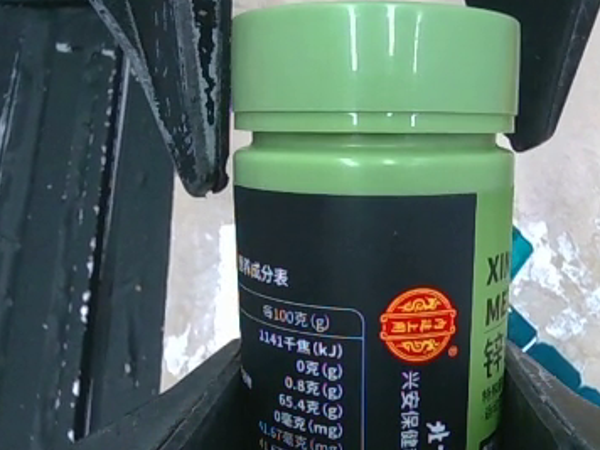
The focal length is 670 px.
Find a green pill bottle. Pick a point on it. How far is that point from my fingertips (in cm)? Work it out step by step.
Where the fingertips would meet: at (374, 354), depth: about 14.9 cm
Green pill bottle: at (373, 179), depth: about 9.5 cm
Forward = object depth - fingertip depth = 9.5 - 14.9 = -5.4 cm
Right of the fingertips: about 0.0 cm
Down from the fingertips: about -3.2 cm
Total distance = sqrt(forward^2 + right^2 + down^2) = sqrt((-5.4)^2 + 0.0^2 + (-3.2)^2) = 6.3 cm
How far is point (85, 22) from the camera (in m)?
0.423
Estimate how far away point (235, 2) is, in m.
0.433
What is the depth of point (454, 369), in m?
0.105
